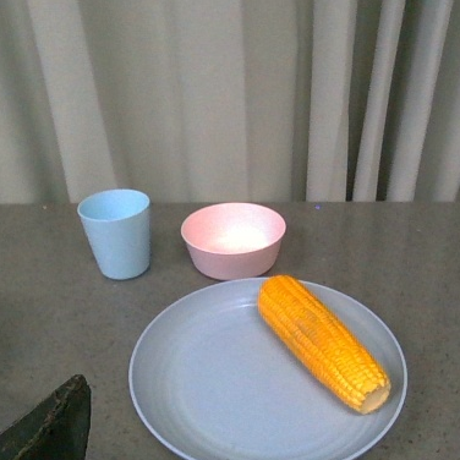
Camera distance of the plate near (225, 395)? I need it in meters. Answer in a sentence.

The range from the camera to the plate near (225, 395) is 0.405m.

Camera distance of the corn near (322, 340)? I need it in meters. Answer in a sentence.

The range from the camera to the corn near (322, 340) is 0.394m.

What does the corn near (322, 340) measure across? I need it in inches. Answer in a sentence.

To grasp the corn near (322, 340), the gripper must open about 1.8in.

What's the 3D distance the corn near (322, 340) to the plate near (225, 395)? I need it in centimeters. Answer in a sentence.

Taking depth into account, the corn near (322, 340) and the plate near (225, 395) are 9.2cm apart.

